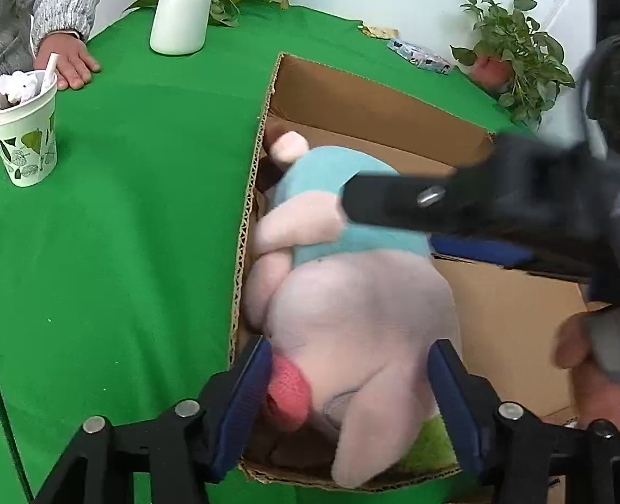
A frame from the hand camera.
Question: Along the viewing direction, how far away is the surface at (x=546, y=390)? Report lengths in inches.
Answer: Around 10.0 in.

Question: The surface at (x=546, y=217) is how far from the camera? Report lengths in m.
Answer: I'd estimate 0.054 m.

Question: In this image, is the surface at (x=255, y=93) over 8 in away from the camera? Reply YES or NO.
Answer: YES

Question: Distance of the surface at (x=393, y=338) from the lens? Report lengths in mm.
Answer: The surface at (x=393, y=338) sits about 124 mm away.

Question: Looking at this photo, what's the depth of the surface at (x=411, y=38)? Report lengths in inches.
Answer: The depth is 37.9 in.

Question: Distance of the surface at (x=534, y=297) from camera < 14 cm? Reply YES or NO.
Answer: NO

